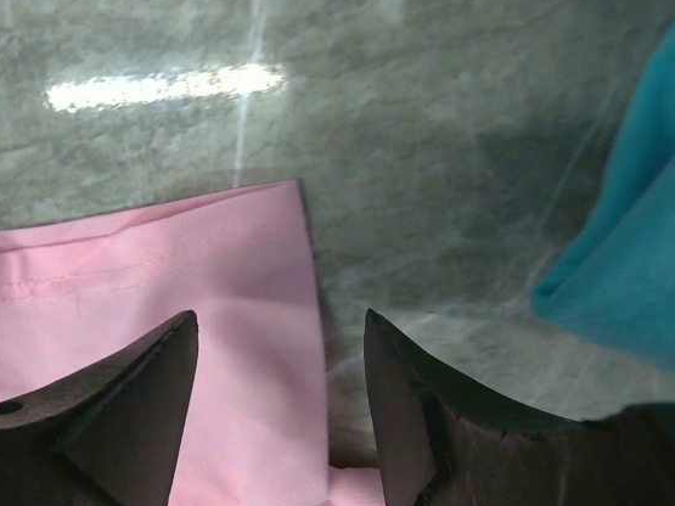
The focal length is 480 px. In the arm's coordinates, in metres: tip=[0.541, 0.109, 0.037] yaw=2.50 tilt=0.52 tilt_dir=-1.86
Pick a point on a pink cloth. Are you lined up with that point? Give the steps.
Pink cloth: at (11, 309)
Where the gripper would land: (288, 303)
Error right in the picture ≈ -0.106 m
Error up in the picture ≈ -0.009 m
Picture right, in the arm's axes = (cos(yaw), sin(yaw)) = (cos(2.50), sin(2.50)) = (-0.801, 0.598)
Picture up, in the arm's axes = (-sin(yaw), cos(yaw)) = (-0.598, -0.801)
Move = error right · picture right + error up · picture up = -0.106 · (-0.801, 0.598) + (-0.009) · (-0.598, -0.801) = (0.090, -0.056) m
Goal = tip + move = (0.541, 0.109) + (0.090, -0.056) = (0.631, 0.053) m
Distance to move = √(0.090² + (-0.056)²) = 0.106 m
Lined up (within 0.02 m)? 0.106 ≥ 0.02, so no
